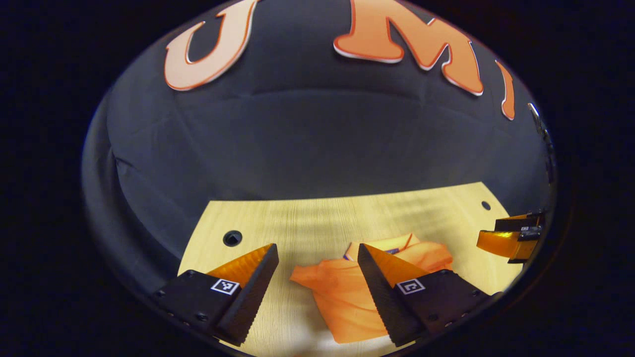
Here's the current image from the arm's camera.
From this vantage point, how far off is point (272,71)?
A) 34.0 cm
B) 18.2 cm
B) 18.2 cm
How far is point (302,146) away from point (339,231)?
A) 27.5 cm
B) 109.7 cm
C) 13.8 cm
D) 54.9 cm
A) 27.5 cm
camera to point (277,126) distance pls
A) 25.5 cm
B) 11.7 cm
A) 25.5 cm
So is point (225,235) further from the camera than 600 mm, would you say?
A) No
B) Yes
A) No
